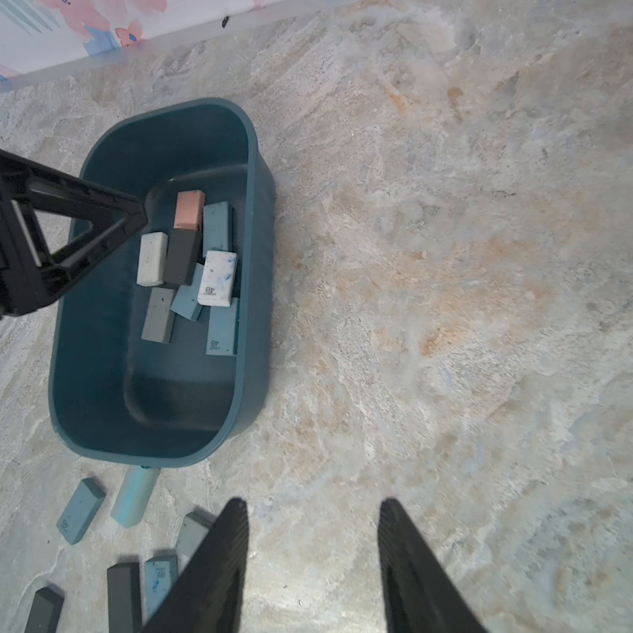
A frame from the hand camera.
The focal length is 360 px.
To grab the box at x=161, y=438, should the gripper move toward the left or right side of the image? Left.
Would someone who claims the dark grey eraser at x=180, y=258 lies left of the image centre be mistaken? No.
